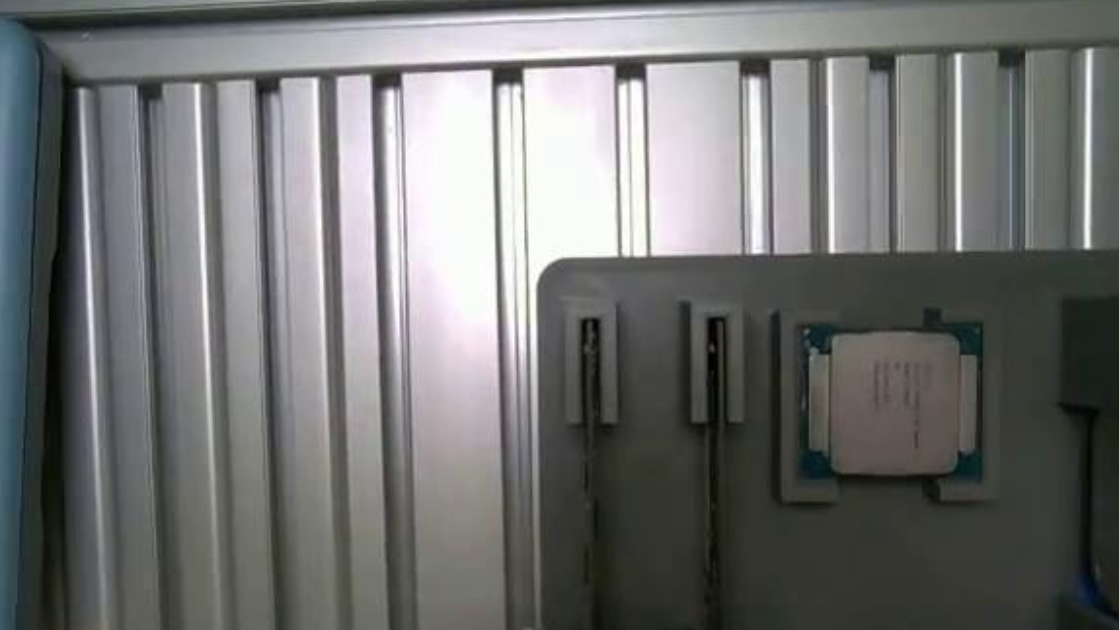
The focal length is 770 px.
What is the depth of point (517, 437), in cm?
25.6
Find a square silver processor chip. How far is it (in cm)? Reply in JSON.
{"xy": [891, 379], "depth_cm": 22.4}
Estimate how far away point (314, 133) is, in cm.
25.4
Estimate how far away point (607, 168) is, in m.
0.249
